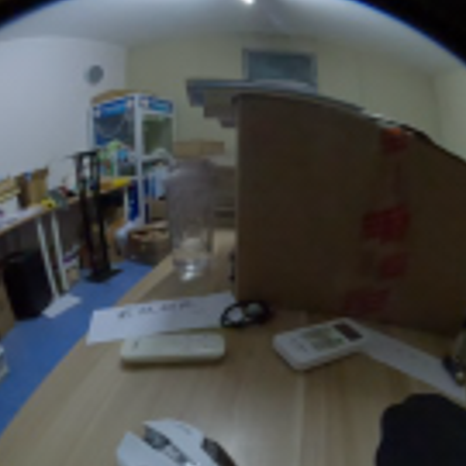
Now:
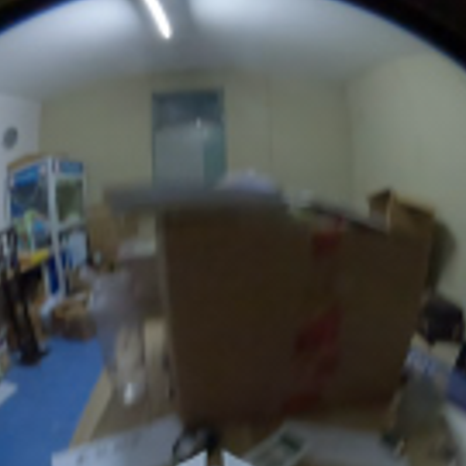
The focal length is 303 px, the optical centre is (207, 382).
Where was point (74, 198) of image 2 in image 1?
[161, 133]
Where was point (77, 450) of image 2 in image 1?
[121, 308]
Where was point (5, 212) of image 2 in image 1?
[87, 139]
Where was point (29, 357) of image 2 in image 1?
[99, 274]
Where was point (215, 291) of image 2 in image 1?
[285, 157]
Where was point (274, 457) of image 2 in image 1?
[329, 337]
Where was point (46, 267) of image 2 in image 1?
[127, 193]
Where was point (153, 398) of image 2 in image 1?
[213, 278]
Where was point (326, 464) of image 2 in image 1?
[383, 363]
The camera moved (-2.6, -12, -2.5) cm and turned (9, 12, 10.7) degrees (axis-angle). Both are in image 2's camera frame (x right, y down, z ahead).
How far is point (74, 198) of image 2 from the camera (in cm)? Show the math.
Same point in image 1: (161, 133)
Lens distortion: too large to triangulate
Estimated depth: about 272.5 cm
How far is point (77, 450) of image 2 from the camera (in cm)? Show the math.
Same point in image 1: (121, 308)
Lens distortion: too large to triangulate
Estimated depth: about 43.4 cm
